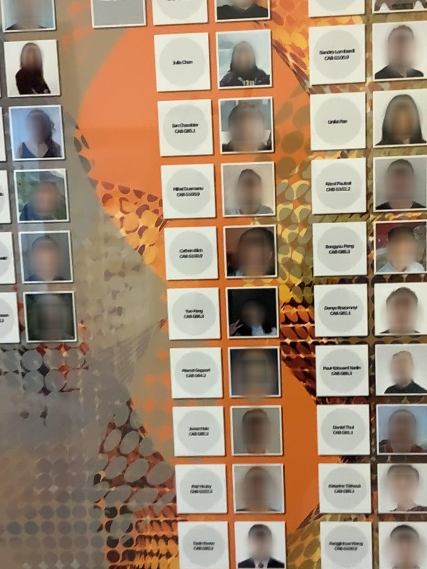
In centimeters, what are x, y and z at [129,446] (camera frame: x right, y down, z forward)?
(-12, 24, 113)

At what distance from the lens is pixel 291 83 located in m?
1.03

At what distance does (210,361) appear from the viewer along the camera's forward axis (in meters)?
1.10

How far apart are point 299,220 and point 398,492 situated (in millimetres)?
422

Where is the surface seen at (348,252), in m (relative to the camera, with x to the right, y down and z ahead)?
(0.19, -0.05, 1.05)

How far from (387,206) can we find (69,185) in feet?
1.48

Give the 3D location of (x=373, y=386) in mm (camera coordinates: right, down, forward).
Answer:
(230, 146, 1072)

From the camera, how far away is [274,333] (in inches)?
42.5

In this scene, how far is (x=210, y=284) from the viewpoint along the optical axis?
1.08m

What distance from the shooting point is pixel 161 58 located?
105 centimetres

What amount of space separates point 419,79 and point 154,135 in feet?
1.22

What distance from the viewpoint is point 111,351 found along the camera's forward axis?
111 centimetres

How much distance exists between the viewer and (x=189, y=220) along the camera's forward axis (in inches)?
42.2

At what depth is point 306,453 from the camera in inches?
43.2

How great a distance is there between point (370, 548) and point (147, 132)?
69 cm

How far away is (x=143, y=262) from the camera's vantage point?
3.57ft

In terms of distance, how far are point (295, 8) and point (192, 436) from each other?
2.04 feet
